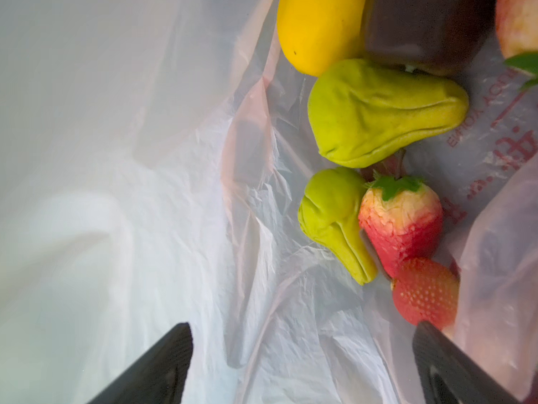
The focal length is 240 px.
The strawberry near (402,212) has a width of 4.8 cm.
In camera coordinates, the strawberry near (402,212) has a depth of 14.3 cm.
